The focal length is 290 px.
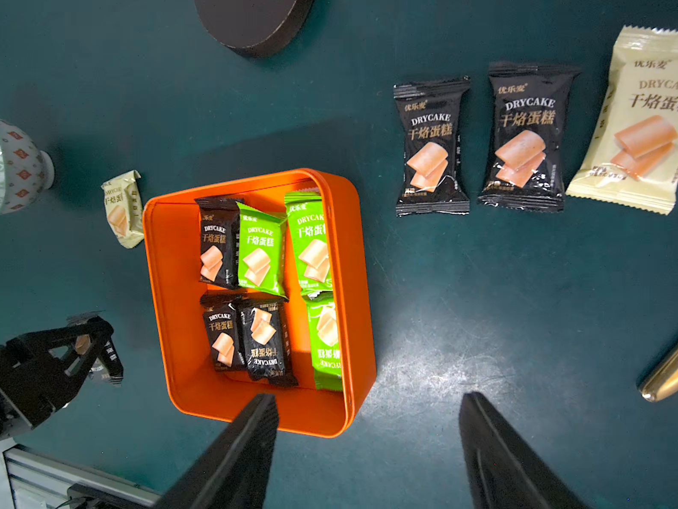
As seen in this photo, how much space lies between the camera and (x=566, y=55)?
0.18 metres

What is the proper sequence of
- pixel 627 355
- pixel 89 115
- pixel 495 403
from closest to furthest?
pixel 627 355, pixel 495 403, pixel 89 115

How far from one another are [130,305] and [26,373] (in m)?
0.14

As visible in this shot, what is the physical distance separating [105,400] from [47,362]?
0.22 metres

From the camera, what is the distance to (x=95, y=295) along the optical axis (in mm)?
415

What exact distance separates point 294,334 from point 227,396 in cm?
8.6

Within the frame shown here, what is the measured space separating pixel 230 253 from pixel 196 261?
2.05 inches

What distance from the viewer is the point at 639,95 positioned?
155 mm

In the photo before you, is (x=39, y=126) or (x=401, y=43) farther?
(x=39, y=126)

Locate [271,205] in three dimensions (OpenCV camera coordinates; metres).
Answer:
(-0.063, -0.044, 0.279)

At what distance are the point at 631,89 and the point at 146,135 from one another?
17.11 inches

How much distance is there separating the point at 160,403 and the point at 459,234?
40.7 cm

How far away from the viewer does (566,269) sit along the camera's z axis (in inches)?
7.47

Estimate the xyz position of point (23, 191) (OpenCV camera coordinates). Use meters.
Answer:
(-0.392, -0.073, 0.384)

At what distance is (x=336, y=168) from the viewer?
0.25 meters

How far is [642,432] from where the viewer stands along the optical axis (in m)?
0.18

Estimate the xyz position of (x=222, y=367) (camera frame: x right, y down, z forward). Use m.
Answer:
(-0.120, 0.110, 0.309)

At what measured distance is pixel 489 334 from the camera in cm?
21.4

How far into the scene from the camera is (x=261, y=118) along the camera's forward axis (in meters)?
0.28

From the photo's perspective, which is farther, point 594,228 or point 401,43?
point 401,43

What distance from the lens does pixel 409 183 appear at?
8.39 inches

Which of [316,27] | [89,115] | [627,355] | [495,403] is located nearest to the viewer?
[627,355]
